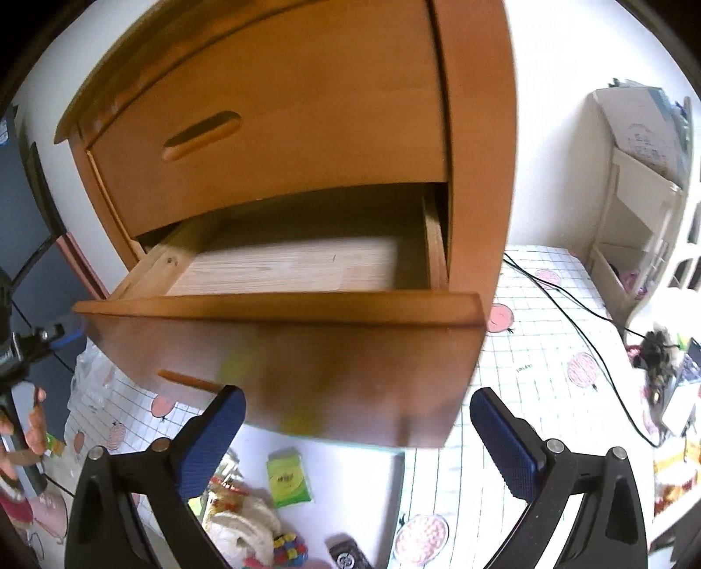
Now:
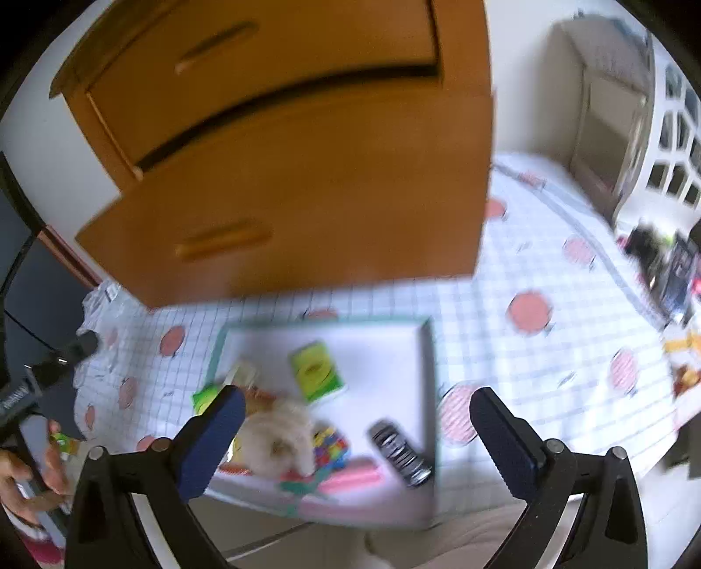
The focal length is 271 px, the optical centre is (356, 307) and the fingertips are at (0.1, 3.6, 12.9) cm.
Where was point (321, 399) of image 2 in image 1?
[288, 506]
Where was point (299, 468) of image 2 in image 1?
[260, 560]
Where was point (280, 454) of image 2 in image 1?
[244, 546]
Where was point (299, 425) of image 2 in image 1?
[264, 527]
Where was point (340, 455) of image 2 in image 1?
[297, 557]
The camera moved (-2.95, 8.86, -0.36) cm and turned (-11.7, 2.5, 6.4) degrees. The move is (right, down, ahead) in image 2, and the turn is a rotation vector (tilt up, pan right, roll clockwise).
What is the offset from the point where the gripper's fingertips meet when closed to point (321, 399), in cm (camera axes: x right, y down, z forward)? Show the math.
Same point in image 1: (288, 506)
Lens distortion: too large to triangulate
Depth ≈ 29.8 cm
Right of the camera ≈ -4.0 cm
Down from the camera ≈ 10.6 cm
Offset = (right, down, depth) - fingertips = (-4.0, 10.6, 29.8) - (0.1, 3.6, 12.9) = (-4.1, 7.0, 16.9) cm
Between the fingers? no
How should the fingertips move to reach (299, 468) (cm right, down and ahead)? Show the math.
Same point in image 1: (260, 560)
Lens distortion: too large to triangulate
Depth ≈ 25.5 cm
Right of the camera ≈ -6.2 cm
Down from the camera ≈ 17.7 cm
Offset = (right, down, depth) - fingertips = (-6.2, 17.7, 25.5) - (0.1, 3.6, 12.9) = (-6.3, 14.1, 12.6) cm
Between the fingers? no
